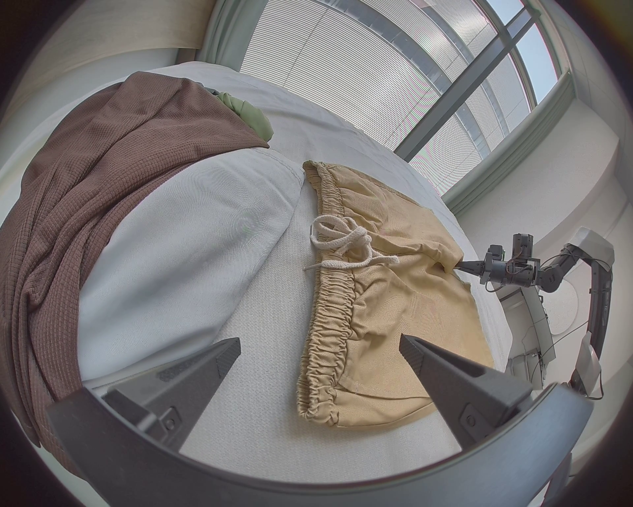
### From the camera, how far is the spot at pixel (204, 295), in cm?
Looks like 9.4 centimetres.

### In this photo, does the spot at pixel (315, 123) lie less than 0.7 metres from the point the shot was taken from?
Yes

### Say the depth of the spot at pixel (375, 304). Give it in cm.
14.8 centimetres.

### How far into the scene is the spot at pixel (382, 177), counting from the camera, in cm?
45.6 centimetres or so.

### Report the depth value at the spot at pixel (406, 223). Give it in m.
Roughly 0.335 metres from the viewpoint.

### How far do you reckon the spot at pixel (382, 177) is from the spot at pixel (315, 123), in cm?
Around 26.1 centimetres.

